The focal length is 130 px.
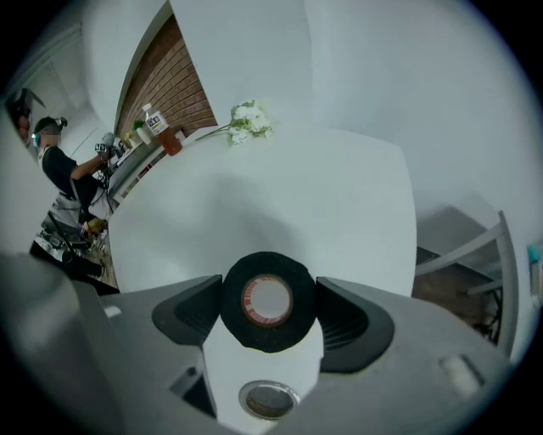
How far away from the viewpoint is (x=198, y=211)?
21.6 centimetres

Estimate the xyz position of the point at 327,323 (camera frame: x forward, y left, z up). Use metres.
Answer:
(0.068, -0.038, -0.072)

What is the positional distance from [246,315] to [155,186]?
1.453 feet

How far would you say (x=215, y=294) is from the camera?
0.077 metres

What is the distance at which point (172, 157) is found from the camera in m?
0.388

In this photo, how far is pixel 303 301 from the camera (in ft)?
0.259

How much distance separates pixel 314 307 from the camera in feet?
0.256

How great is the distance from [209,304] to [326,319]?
0.079 m

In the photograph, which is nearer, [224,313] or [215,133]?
[224,313]

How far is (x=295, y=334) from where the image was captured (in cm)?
6.7

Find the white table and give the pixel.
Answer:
(279,187)

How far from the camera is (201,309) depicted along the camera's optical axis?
62 mm

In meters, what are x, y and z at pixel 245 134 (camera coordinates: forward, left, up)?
(0.308, 0.071, 0.220)

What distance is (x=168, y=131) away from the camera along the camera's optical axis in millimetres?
335

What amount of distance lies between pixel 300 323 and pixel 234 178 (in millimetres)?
245

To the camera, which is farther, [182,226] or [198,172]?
[198,172]

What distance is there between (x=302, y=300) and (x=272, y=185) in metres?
0.176

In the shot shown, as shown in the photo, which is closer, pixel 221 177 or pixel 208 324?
pixel 208 324
